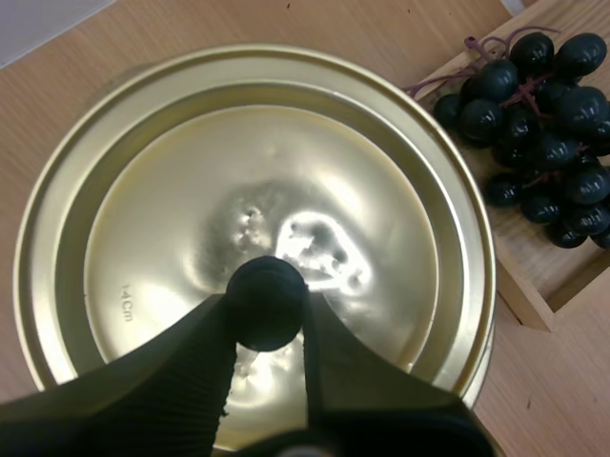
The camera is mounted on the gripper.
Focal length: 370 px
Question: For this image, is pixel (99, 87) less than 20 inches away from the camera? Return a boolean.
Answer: True

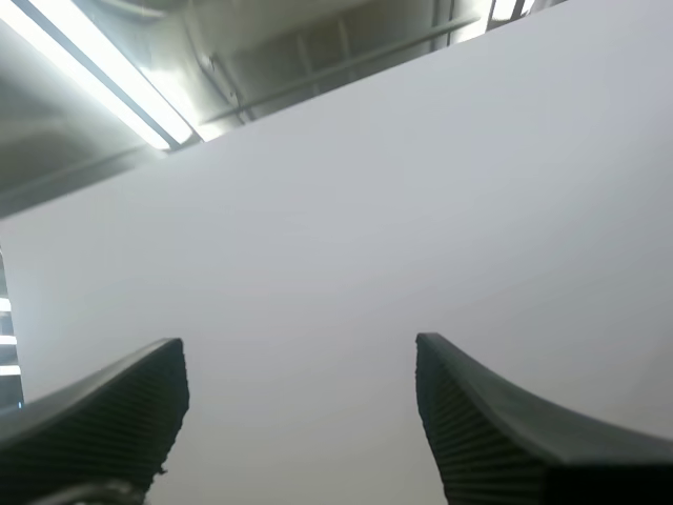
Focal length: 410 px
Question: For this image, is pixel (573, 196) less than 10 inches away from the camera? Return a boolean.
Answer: False

